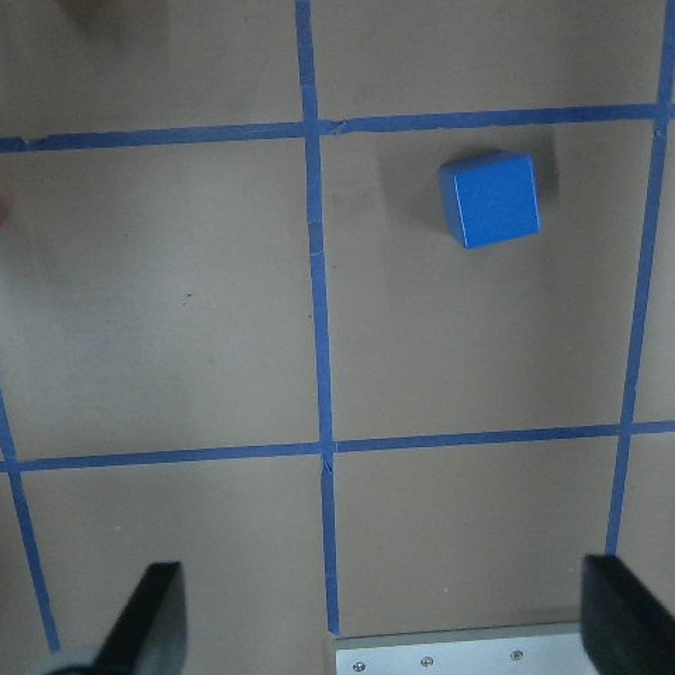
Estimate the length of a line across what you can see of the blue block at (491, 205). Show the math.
Real size ~ 5.3 cm
Edges: (483, 157), (497, 240)
Apparent size = sqrt((497 - 483)**2 + (240 - 157)**2) = 84 px
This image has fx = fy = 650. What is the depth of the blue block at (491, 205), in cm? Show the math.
Distance = focal length * real size / apparent size = 650 * 5.3 / 84 = 41.0 cm
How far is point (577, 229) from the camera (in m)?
0.464
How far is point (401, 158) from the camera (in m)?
0.443
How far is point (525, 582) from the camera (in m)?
0.564
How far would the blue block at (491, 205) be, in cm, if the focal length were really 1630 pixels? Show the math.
Distance = focal length * real size / apparent size = 1630 * 5.3 / 84 = 102.8 cm
